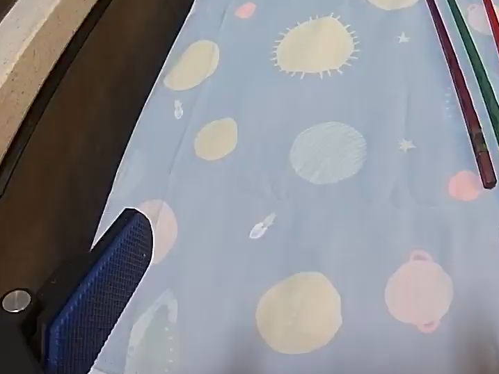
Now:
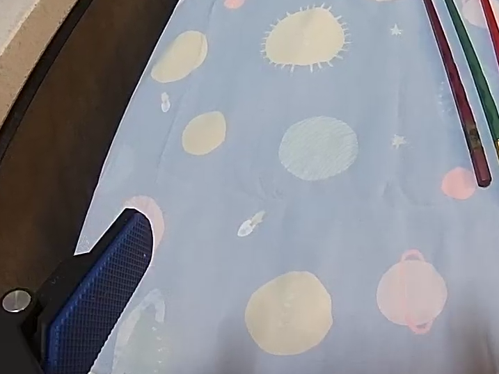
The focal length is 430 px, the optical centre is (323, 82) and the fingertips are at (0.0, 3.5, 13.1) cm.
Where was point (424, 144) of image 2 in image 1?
[430, 147]
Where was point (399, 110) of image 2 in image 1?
[406, 115]
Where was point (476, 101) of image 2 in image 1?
[481, 106]
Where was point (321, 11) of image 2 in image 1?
[330, 20]
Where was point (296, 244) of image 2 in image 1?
[304, 245]
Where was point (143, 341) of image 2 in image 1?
[155, 341]
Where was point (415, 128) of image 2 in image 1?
[422, 132]
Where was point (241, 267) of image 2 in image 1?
[250, 269]
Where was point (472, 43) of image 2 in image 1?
[477, 49]
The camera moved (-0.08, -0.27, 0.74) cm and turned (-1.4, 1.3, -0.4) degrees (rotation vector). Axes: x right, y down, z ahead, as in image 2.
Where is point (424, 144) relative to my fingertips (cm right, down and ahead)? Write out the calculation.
Same point in image 1: (430, 147)
Lens distortion: small
Corrected for the turn = (430, 147) rotated by (1.4, -1.3, 0.4) degrees = (419, 137)
Disparity in y = 137 − 144 = -7 px, too small to triangulate
Depth ≈ 24.8 cm
Right of the camera ≈ 6.0 cm
Down from the camera ≈ 3.7 cm
Offset = (right, down, depth) − fingertips = (6.0, 3.7, 24.8) − (0.0, 3.5, 13.1) = (6.0, 0.2, 11.7) cm
Between the fingers? no
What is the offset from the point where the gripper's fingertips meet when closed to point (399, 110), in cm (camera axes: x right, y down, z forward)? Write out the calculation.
Same point in image 1: (406, 115)
Lens distortion: small
Corrected for the turn = (406, 115) rotated by (1.4, -1.3, 0.4) degrees = (396, 105)
Disparity in y = 105 − 110 = -5 px, too small to triangulate
Depth ≈ 26.7 cm
Right of the camera = (x − centre x) × depth / focal length = (399 − 323) × 26.7 / 430 = 4.7 cm
Down from the camera = (y − centre y) × depth / focal length = (110 − 82) × 26.7 / 430 = 1.7 cm
Offset = (right, down, depth) − fingertips = (4.7, 1.7, 26.7) − (0.0, 3.5, 13.1) = (4.7, -1.8, 13.6) cm
Between the fingers? no
